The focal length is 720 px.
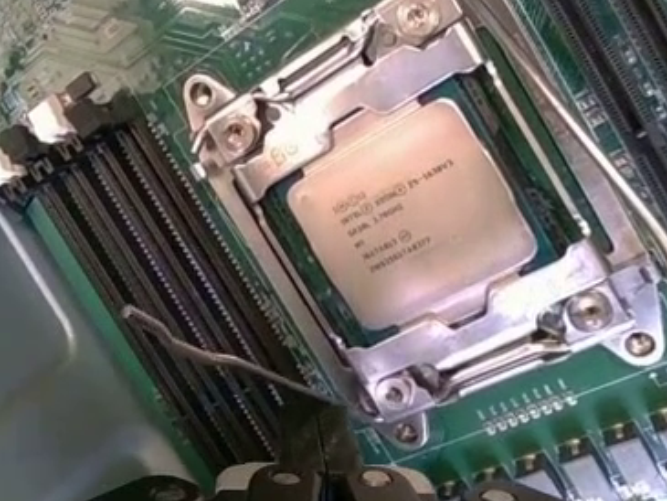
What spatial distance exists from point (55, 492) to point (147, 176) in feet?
0.256

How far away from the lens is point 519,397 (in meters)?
0.170

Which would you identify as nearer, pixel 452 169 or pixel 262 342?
pixel 452 169

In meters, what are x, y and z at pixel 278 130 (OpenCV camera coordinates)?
(-0.012, -0.026, 0.158)

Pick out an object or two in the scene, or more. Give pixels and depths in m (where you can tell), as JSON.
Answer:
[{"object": "thin wire socket lever", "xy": [201, 355]}, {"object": "cpu", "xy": [410, 211], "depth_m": 0.155}]

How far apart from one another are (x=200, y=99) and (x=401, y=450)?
0.326ft

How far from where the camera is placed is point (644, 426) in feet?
0.542

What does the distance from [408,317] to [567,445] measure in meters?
0.047

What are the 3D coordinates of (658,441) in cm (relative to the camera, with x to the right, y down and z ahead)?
(7.0, 4.1, 16.4)

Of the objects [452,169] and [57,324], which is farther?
[57,324]

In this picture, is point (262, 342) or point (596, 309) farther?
point (262, 342)

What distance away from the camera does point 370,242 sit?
159 millimetres

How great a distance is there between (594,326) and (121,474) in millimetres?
122

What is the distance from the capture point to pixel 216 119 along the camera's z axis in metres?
0.163

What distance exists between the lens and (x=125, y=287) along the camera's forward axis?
18.5cm

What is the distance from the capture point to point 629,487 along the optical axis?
0.545ft

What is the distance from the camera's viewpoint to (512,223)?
152 mm

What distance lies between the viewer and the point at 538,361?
6.34 inches
